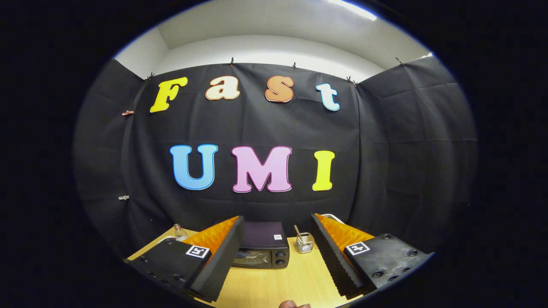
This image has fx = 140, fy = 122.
Question: How far is the toaster oven at 262,247 to point 309,190? I need it in millimeters.
Answer: 562 millimetres

